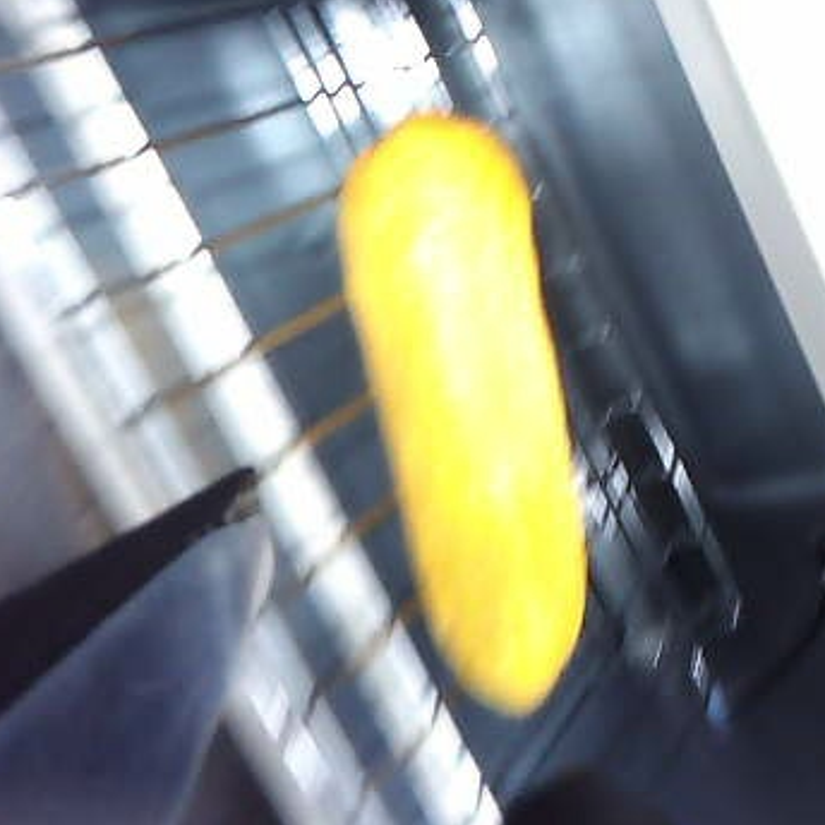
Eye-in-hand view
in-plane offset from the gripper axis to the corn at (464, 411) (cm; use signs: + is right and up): -2.2, -3.8
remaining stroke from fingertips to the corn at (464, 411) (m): 0.095
